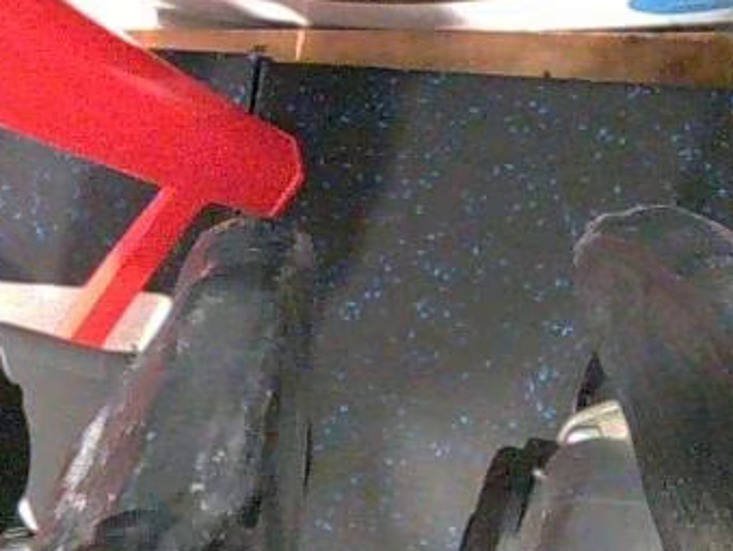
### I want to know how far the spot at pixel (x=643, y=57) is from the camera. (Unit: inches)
26.6 in

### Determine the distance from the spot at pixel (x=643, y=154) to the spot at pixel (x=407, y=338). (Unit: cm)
21.0 cm

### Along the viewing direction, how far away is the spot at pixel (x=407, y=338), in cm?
64.0 cm

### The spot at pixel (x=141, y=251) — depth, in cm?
54.8 cm

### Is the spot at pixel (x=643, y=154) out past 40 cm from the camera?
yes

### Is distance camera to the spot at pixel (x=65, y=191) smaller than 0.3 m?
no

